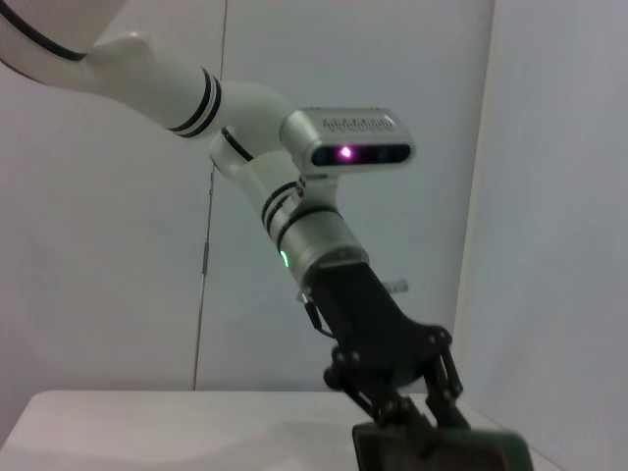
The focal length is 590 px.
From the viewpoint of this photo, the spot at pixel (351, 361) is 37.7cm away.
Relative to the camera, the spot at pixel (163, 227) sits at a depth of 77.2cm.
The depth of the spot at pixel (279, 285) is 81.9cm.
The range from the camera to the spot at pixel (103, 107) is 73.9cm.
Measured from the camera, the spot at pixel (316, 345) is 84.3cm away.
Seen from the camera, the spot at pixel (498, 386) lies at a depth of 77.9cm.
The z-distance from the camera to the spot at pixel (195, 219) is 78.1cm.
